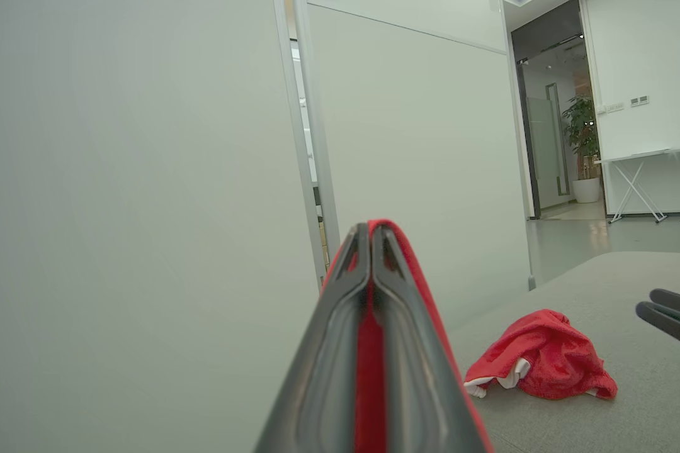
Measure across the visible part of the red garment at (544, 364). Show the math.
Real span ≈ 12.7 cm
Opposite edges: (539, 396), (553, 310)
Span in the image = √((553 - 539)² + (396 - 310)²) = 87 px
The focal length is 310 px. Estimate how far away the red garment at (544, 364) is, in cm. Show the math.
Distance from the camera = focal length · real span / span in the image = 310 · 12.7 / 87 = 45.3 cm
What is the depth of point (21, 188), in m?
0.497
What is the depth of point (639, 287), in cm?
74.3
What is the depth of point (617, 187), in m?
3.352
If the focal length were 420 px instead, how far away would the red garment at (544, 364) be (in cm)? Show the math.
Distance from the camera = focal length · real span / span in the image = 420 · 12.7 / 87 = 61.3 cm
